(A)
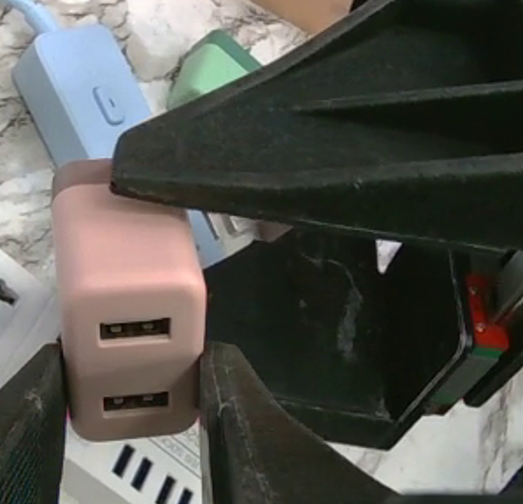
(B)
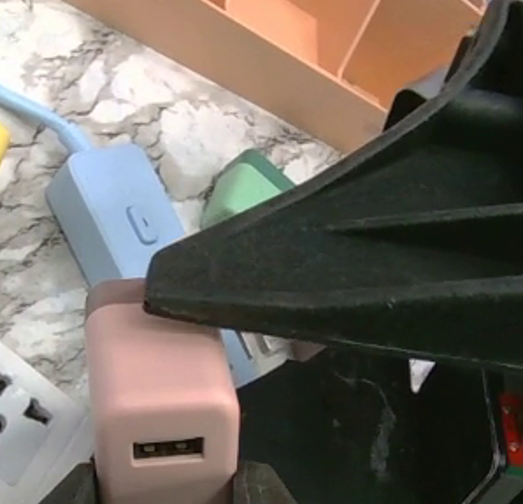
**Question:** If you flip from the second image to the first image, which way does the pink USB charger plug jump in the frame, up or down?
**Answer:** up

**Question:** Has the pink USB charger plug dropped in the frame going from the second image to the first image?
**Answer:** no

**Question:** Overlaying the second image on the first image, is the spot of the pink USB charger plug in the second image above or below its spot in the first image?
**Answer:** below

